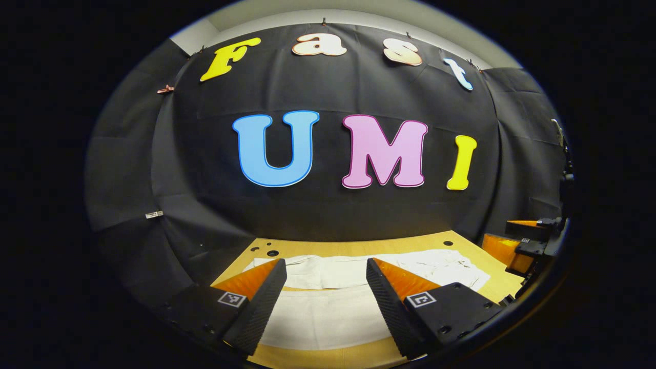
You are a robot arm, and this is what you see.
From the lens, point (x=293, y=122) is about 53 cm away.
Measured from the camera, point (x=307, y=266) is 55 cm away.
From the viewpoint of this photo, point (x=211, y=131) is 52 cm away.
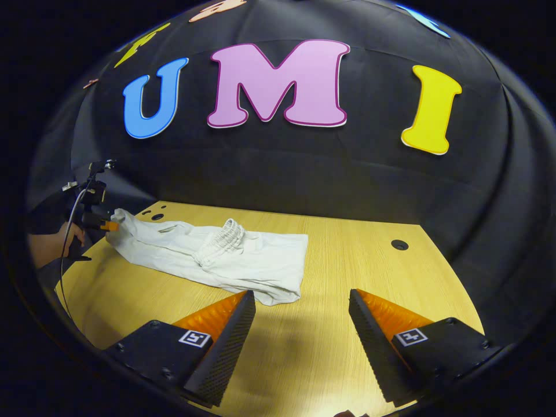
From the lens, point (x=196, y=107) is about 43 cm away.
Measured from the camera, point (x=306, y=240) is 49 cm away.
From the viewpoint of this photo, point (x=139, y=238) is 49 cm away.
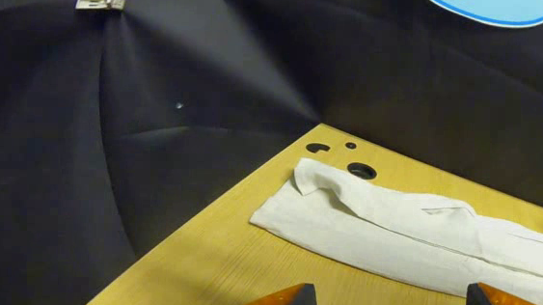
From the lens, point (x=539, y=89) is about 35 cm away.
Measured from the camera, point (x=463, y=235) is 37 cm away.
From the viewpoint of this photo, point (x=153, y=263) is 31 cm away.
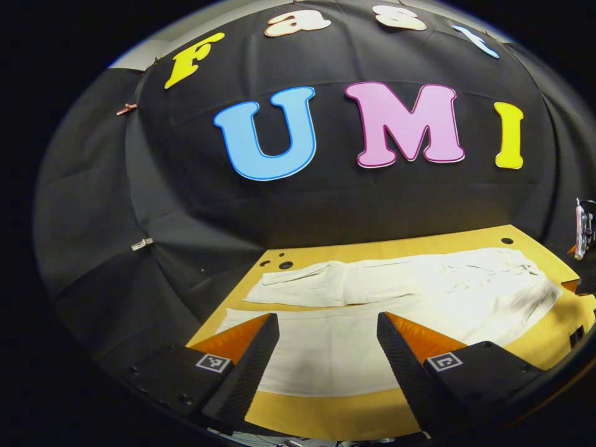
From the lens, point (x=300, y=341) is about 36 cm away.
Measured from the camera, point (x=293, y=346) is 34 cm away.
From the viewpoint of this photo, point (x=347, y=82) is 42 cm away.
